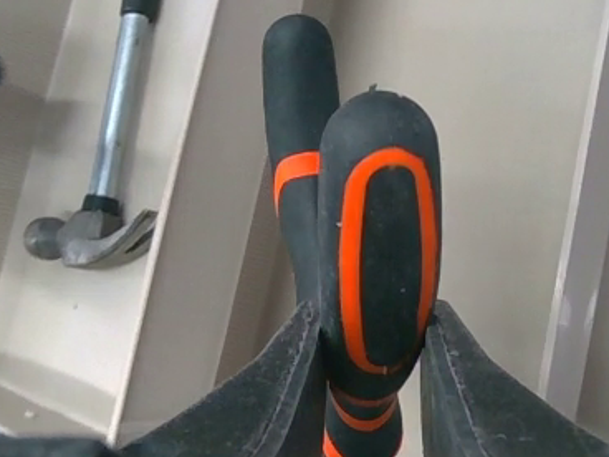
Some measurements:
Is pixel (388, 40) more than 80 centimetres from where the picture was taken?
=> no
Pixel (505, 182) is how far from the camera? I need it in cm. Round it. Use a full sentence.
=> The depth of pixel (505, 182) is 29 centimetres.
How much distance separates the camera from pixel (12, 149)? I need it in cm. Round it. Use a full sentence.
=> Along the camera's viewing axis, pixel (12, 149) is 38 centimetres out.
Pixel (12, 149) and pixel (144, 312): distance? I need it in cm. Round it. Use a full sentence.
=> Pixel (144, 312) lies at a distance from pixel (12, 149) of about 17 centimetres.
